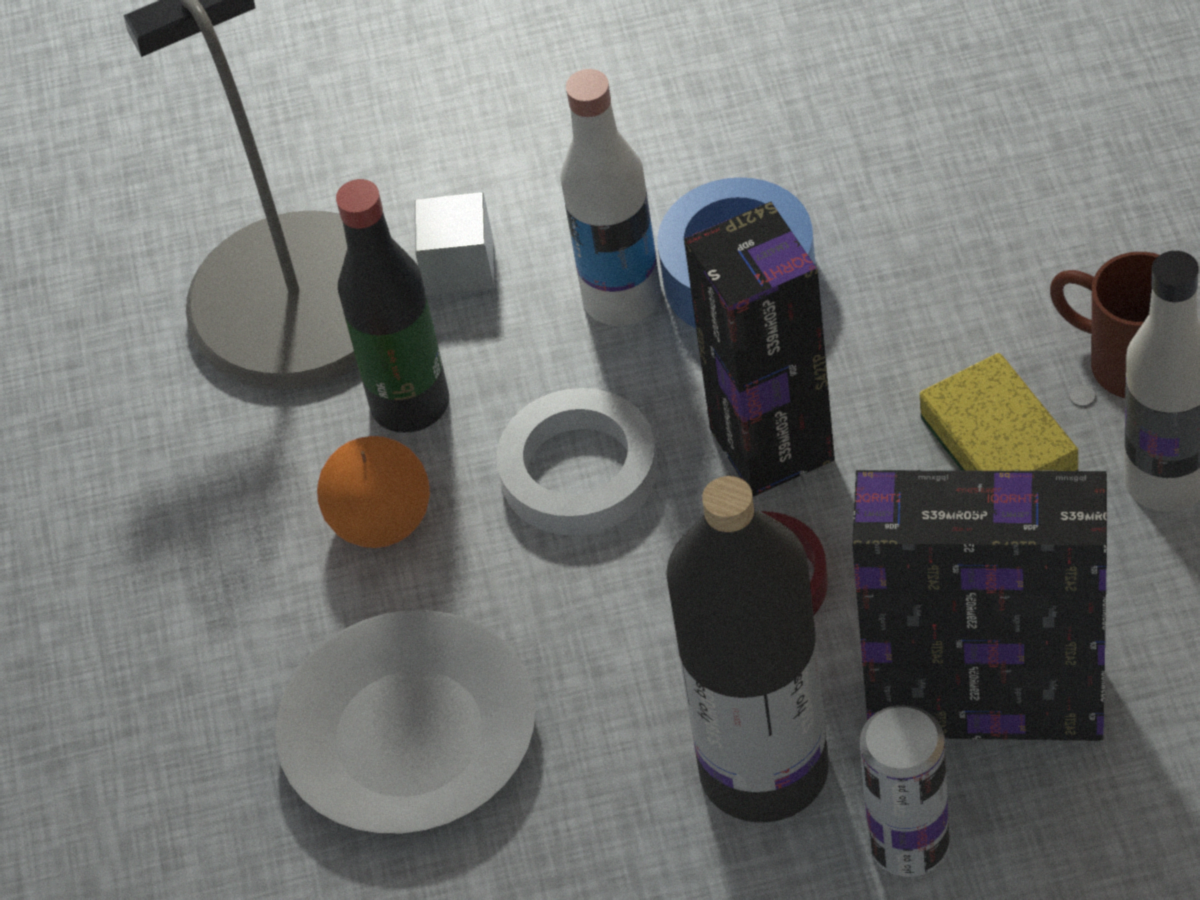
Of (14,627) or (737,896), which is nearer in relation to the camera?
(737,896)

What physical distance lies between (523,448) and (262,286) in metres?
0.267

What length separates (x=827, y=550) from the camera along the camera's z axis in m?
2.372

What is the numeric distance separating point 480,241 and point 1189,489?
55.6 centimetres

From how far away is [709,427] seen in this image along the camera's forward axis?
8.030 ft

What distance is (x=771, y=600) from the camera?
205.7 cm

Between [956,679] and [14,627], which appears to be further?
[14,627]

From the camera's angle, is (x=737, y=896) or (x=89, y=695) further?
(x=89, y=695)

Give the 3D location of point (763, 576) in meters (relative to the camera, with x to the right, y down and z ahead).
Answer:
(0.099, 0.077, 2.050)

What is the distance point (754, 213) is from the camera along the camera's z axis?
7.479 feet

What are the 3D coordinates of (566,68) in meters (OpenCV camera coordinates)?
(-0.027, -0.303, 2.676)

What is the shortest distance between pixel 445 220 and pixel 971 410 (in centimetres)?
42.6

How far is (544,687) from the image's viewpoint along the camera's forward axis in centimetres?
232.9

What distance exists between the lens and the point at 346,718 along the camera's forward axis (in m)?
2.327

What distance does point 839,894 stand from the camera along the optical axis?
220.8cm

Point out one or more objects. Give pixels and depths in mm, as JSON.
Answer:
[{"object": "coin", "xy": [1082, 395], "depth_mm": 2425}, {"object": "can", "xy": [905, 790], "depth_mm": 2117}]

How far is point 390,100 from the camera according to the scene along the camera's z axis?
105.35 inches

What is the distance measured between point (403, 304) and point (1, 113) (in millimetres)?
517
